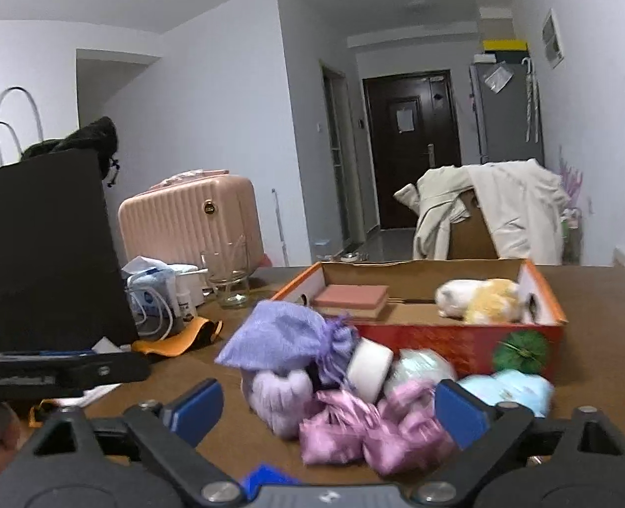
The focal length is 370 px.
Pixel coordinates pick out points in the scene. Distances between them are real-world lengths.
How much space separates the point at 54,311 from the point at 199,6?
11.260ft

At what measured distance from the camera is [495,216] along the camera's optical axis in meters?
1.10

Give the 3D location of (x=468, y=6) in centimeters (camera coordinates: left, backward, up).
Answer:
(-163.9, -312.2, 280.5)

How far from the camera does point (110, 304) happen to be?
1.648 feet

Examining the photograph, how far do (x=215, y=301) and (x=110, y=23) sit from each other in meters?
3.36

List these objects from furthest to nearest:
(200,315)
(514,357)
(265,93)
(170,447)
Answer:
(265,93)
(200,315)
(514,357)
(170,447)

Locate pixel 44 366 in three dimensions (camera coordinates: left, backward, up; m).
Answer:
(0.143, -0.150, -0.054)

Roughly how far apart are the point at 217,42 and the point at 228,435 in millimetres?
3449

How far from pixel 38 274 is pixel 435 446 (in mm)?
512

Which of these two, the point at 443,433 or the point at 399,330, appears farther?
the point at 399,330

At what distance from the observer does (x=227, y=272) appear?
2.263ft

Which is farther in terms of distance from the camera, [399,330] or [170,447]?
[399,330]

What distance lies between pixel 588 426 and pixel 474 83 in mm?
3220

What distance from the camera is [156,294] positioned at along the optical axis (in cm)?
64.0

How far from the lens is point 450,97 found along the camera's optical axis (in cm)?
421.8

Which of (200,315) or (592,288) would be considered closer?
(592,288)

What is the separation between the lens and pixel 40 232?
406 mm

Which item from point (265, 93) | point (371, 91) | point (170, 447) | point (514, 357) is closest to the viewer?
point (170, 447)

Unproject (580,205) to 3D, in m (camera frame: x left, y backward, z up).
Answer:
(-1.519, -1.692, 0.330)

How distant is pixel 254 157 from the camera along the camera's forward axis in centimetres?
305.8

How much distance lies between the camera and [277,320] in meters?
0.34

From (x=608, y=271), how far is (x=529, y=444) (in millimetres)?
711

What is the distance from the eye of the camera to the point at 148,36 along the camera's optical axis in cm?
300.3
